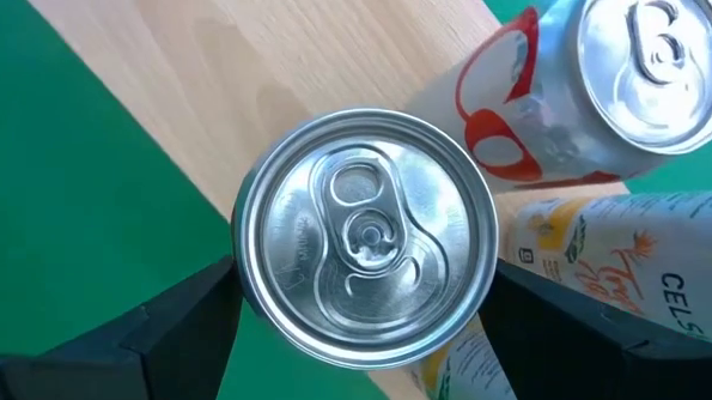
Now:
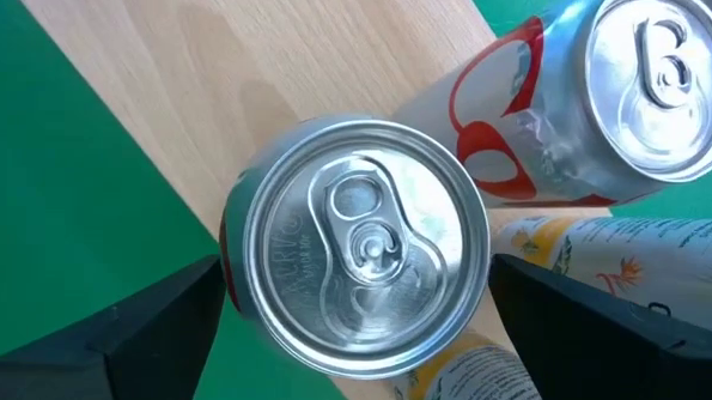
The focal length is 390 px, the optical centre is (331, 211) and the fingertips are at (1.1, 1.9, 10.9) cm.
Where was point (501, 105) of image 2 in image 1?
[503, 93]
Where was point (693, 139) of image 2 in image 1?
[692, 111]
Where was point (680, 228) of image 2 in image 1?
[690, 200]
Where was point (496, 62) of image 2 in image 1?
[496, 52]
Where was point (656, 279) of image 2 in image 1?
[669, 250]
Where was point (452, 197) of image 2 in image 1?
[459, 181]
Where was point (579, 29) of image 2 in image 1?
[570, 16]
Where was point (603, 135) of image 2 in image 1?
[600, 115]
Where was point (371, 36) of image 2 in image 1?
[378, 34]
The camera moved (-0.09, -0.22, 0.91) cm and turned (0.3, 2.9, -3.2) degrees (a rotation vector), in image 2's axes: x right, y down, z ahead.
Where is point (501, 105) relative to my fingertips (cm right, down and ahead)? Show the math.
Match in image 1: (503, 93)
Lens distortion: small
With the camera's turn undone = (503, 93) rotated by (-0.3, -2.9, 3.2) degrees = (486, 107)
Shift in x = 486 − 501 = -15 px
Pixels from centre = 486 − 331 = 155 px
Depth = (focal length × move right − pixels from centre × move ahead) ÷ shift = (390 × (-0.09) − 155 × 0.91) ÷ (-15) = (-35.1 − 141.05) ÷ (-15) = -176.15 ÷ (-15) = 11.7 cm
Right of the camera = (x − centre x) × depth ÷ focal length = (501 − 331) × 11.7 ÷ 390 = 5.1 cm
Down from the camera = (y − centre y) × depth ÷ focal length = (105 − 211) × 11.7 ÷ 390 = -3.2 cm
Offset = (right, down, depth) − fingertips = (5.1, -3.2, 11.7) − (1.1, 1.9, 10.9) = (4.0, -5.1, 0.8) cm
If I closed now, would that point be between the fingertips? no
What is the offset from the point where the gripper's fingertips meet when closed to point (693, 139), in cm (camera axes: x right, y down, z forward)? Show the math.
Match in image 1: (692, 111)
Lens distortion: small
With the camera's turn undone = (692, 111) rotated by (-0.3, -2.9, 3.2) degrees = (661, 136)
Shift in x = 661 − 693 = -32 px
Pixels from centre = 661 − 331 = 330 px
Depth = (focal length × move right − pixels from centre × move ahead) ÷ shift = (390 × (-0.09) − 330 × 0.91) ÷ (-32) = (-35.1 − 300.3) ÷ (-32) = -335.4 ÷ (-32) = 10.5 cm
Right of the camera ≈ 9.9 cm
Down from the camera ≈ -2.0 cm
Offset = (right, down, depth) − fingertips = (9.9, -2.0, 10.5) − (1.1, 1.9, 10.9) = (8.8, -3.9, -0.4) cm
If I closed now, would that point be between the fingertips? no
